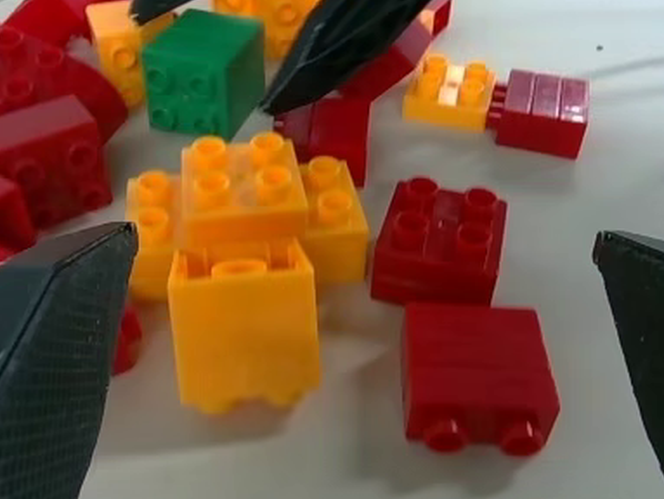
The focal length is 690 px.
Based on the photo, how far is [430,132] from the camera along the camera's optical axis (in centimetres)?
25.6

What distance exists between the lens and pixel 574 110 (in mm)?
243

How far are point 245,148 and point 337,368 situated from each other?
0.215 ft

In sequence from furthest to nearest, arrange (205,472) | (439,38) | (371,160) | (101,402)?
(439,38) → (371,160) → (205,472) → (101,402)

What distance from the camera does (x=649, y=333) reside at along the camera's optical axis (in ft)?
0.295

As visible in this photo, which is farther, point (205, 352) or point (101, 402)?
point (205, 352)

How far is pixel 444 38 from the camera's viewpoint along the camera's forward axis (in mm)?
314

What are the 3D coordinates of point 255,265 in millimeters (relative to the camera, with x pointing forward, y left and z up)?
(159, 18, -4)

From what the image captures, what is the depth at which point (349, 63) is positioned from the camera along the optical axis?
0.709 feet

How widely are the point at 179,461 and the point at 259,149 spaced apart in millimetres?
81

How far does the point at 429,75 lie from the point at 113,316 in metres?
0.195

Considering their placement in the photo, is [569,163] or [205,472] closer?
[205,472]

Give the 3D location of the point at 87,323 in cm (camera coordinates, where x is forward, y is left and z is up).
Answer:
(8.2, 2.9, -0.9)

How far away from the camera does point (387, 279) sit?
186 millimetres

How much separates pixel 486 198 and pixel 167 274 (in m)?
0.089

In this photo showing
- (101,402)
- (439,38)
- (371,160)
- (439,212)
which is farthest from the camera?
(439,38)

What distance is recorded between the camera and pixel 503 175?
23.7cm

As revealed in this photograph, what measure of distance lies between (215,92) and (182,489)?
0.449 ft

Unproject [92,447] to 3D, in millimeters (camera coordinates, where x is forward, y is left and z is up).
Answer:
(85, 29, -24)

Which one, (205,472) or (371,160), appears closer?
(205,472)

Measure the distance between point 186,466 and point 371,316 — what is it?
6.3 cm

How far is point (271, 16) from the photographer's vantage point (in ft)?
0.935

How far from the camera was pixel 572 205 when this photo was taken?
0.227 meters
